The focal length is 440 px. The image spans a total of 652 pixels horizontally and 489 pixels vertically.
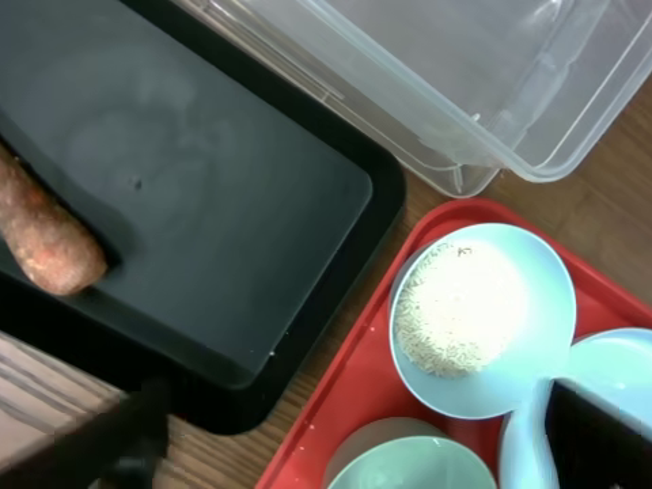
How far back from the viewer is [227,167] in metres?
0.270

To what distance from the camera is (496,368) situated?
295 millimetres

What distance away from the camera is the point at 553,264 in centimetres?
26.1

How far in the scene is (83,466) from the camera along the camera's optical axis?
0.067 m

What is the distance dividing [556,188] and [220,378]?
262mm

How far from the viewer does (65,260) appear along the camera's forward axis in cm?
23.5

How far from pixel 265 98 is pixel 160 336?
15.8cm

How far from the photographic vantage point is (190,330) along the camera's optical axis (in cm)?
28.0

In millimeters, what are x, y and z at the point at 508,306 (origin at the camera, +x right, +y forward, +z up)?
(127, 296, -43)

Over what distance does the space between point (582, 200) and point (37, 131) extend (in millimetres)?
349

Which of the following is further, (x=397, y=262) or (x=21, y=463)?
(x=397, y=262)

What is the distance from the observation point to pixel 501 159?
7.49 inches

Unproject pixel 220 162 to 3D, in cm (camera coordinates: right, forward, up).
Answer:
(-6.2, 26.9, 4.9)

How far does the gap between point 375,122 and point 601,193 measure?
6.92 inches

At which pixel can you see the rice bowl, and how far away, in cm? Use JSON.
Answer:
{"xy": [481, 319], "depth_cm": 29.6}

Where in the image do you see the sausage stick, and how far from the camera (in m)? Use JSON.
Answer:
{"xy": [12, 192], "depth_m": 0.237}

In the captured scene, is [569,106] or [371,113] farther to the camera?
[371,113]

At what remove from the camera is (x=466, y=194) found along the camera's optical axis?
285mm
